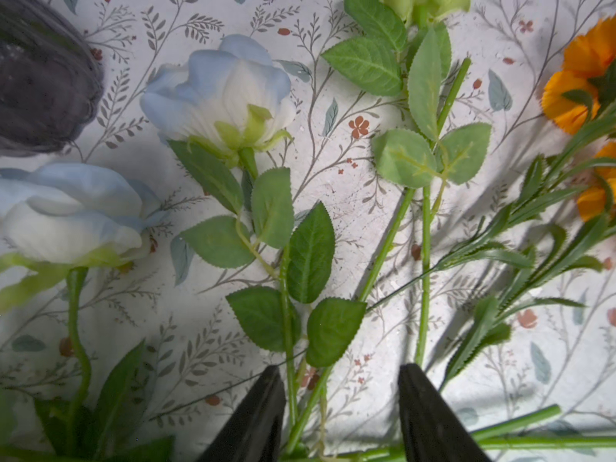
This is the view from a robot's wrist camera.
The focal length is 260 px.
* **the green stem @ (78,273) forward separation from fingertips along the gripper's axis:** 60 millimeters
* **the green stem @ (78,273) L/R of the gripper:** left
